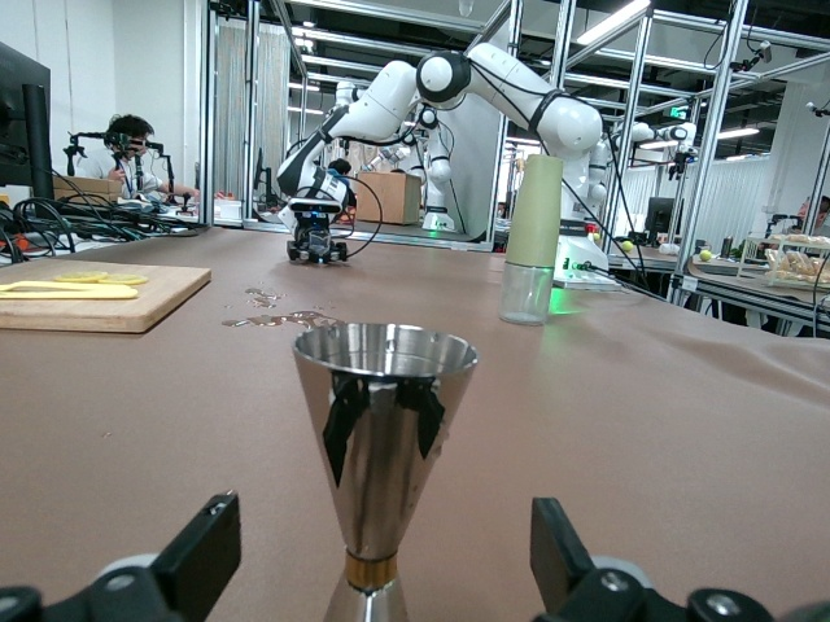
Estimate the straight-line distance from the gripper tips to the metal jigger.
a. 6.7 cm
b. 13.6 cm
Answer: a.
